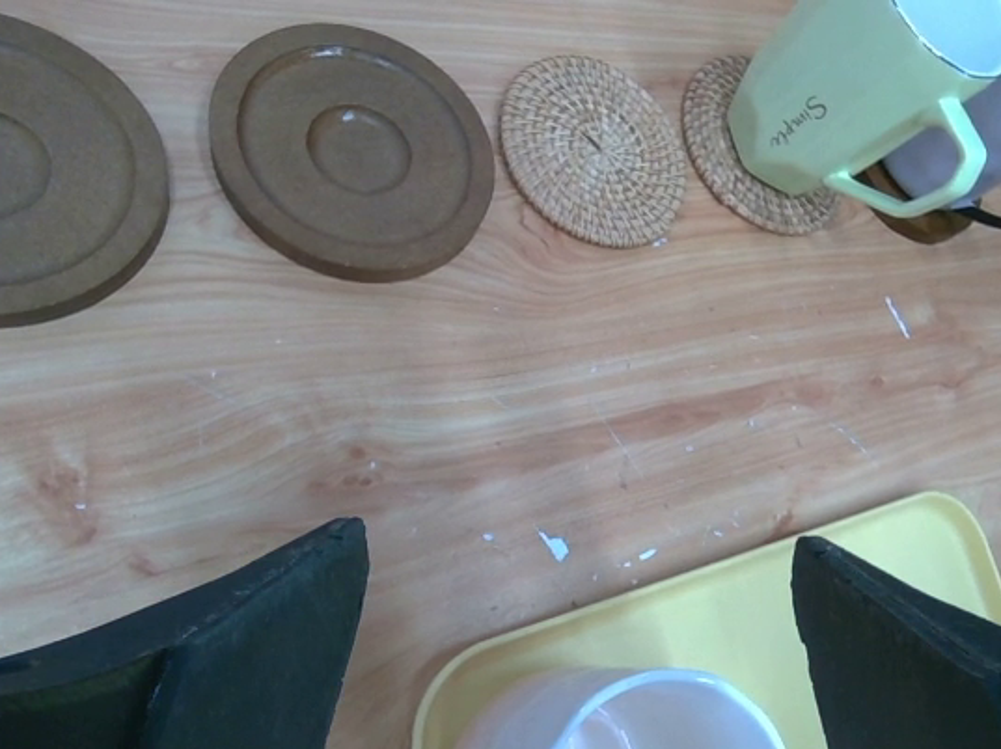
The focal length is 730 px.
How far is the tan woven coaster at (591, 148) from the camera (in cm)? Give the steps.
Real size: about 9.7 cm
Edge pixels: (517, 76), (668, 227)
Size in the image = sqrt((668 - 517)^2 + (227 - 76)^2) = 214 px
Distance = focal length * real size / size in the image = 730 * 9.7 / 214 = 33.1 cm
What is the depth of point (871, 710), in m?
0.107
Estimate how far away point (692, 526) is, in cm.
32.2
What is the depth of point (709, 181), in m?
0.372
